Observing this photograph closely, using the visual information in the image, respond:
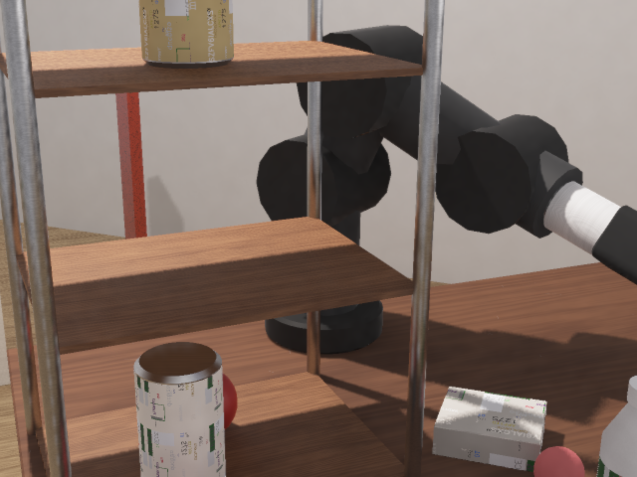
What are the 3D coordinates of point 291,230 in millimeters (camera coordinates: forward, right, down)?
(806, -25, -8)

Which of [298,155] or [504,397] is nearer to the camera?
[504,397]

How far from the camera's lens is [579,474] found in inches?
27.16

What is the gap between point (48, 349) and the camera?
557mm

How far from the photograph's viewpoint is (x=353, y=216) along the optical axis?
0.943 metres

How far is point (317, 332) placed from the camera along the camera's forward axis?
882mm

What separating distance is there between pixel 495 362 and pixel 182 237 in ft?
1.222

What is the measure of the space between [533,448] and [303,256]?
0.828 ft

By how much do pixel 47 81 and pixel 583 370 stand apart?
2.078ft

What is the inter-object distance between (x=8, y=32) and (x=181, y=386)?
27.2 cm

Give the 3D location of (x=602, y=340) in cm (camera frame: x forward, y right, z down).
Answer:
(99.1, 32.3, 11.6)

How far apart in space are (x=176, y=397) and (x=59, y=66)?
0.824ft

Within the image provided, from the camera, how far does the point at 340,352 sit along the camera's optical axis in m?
0.951

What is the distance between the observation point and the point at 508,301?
43.21 inches

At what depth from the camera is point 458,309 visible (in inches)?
42.22

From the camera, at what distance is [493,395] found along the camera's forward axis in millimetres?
809

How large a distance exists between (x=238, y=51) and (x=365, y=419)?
0.360m

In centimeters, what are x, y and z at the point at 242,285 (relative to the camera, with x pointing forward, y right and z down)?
(67.3, -5.9, 3.7)

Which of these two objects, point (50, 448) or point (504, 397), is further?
point (504, 397)

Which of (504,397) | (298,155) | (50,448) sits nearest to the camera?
(50,448)

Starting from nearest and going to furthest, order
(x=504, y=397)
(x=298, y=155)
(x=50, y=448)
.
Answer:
(x=50, y=448), (x=504, y=397), (x=298, y=155)

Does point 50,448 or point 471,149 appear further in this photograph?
point 471,149

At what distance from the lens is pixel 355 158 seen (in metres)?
0.900
